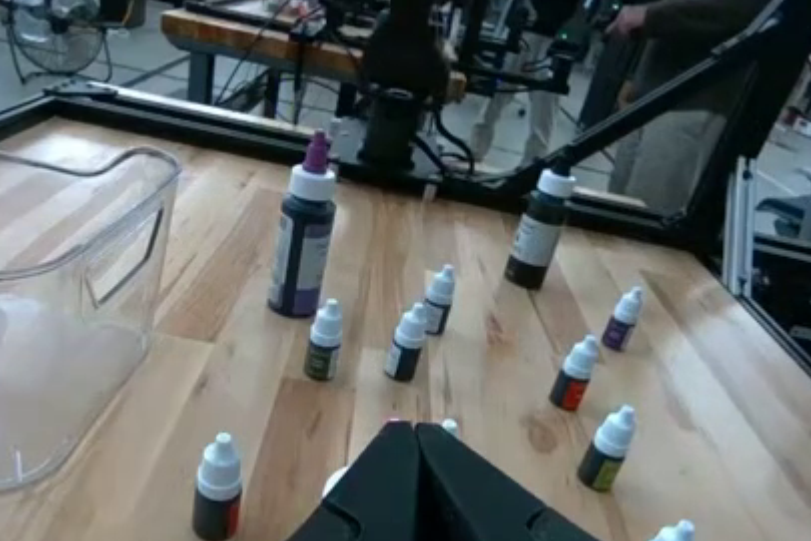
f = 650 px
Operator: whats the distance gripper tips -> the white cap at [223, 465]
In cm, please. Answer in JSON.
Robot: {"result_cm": 15.6}
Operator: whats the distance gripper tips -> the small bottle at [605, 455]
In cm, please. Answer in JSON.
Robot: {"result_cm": 25.2}
